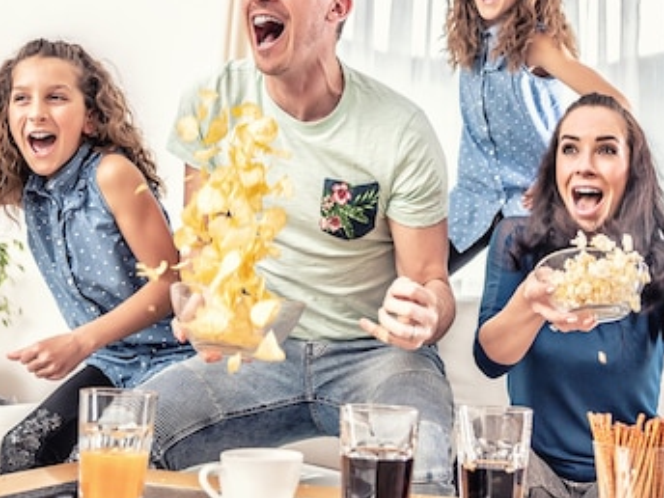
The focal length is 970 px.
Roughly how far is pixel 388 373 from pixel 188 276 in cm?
65

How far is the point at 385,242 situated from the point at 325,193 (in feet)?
0.54

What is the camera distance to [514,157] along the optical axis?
7.99ft

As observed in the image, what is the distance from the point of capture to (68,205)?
87.0 inches

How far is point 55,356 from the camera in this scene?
1.88 m

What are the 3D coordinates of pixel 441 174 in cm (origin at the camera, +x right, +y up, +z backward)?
(23, 16, -206)

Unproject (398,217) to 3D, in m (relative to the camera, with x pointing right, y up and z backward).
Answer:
(0.14, 0.07, -2.03)

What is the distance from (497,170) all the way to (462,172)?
13 centimetres

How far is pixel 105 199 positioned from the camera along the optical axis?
2.17m

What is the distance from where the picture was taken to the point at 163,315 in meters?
2.14

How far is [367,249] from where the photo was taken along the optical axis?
2075 mm

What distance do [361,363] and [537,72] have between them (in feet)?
3.33

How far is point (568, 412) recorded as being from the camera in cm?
190

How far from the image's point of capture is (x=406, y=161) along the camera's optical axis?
204 centimetres

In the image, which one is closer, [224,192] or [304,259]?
[224,192]

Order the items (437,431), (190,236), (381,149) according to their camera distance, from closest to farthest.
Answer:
(190,236), (437,431), (381,149)

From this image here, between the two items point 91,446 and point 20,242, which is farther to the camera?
point 20,242

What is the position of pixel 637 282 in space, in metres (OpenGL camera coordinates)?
(0.61, -0.07, -1.88)

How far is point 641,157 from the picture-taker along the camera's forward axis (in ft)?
7.59

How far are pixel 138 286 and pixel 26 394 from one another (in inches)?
40.4

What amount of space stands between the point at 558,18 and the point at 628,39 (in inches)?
8.8

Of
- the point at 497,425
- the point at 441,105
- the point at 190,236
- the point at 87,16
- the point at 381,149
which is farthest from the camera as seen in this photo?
the point at 87,16

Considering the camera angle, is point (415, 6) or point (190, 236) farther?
point (415, 6)
